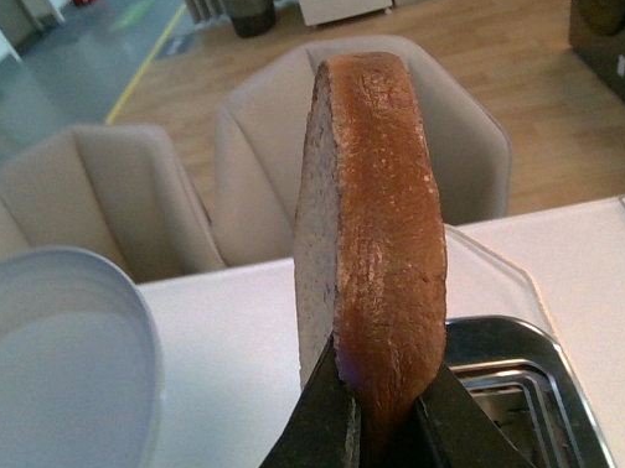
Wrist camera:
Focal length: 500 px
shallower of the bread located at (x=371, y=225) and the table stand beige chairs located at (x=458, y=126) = The bread
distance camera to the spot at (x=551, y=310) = 54 cm
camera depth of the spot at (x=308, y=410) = 7 cm
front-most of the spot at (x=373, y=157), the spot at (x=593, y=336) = The spot at (x=373, y=157)
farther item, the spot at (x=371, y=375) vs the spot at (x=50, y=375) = The spot at (x=50, y=375)
